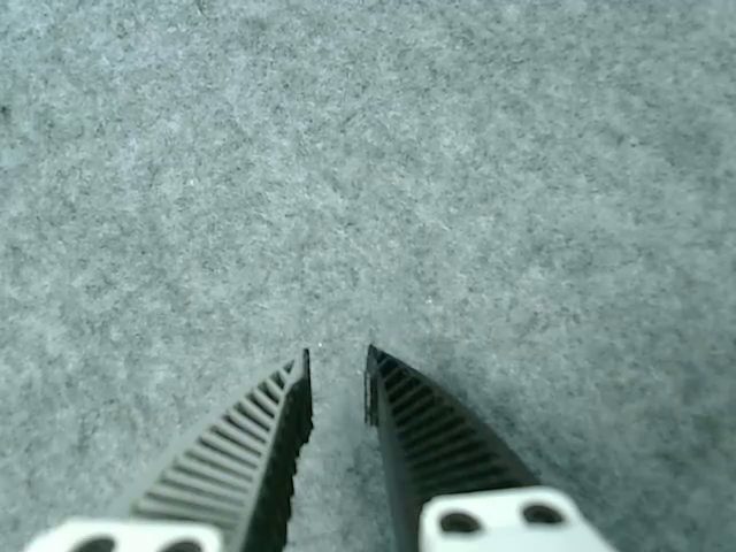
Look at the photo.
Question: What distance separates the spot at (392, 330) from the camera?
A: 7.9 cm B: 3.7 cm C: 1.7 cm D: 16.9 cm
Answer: D: 16.9 cm

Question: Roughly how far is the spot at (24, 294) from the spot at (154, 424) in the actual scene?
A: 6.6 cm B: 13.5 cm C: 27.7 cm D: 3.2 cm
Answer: A: 6.6 cm

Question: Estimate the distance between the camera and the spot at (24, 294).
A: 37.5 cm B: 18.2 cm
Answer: B: 18.2 cm

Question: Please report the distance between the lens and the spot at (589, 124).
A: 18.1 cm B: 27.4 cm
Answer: A: 18.1 cm

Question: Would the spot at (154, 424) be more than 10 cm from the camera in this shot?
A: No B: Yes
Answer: B: Yes

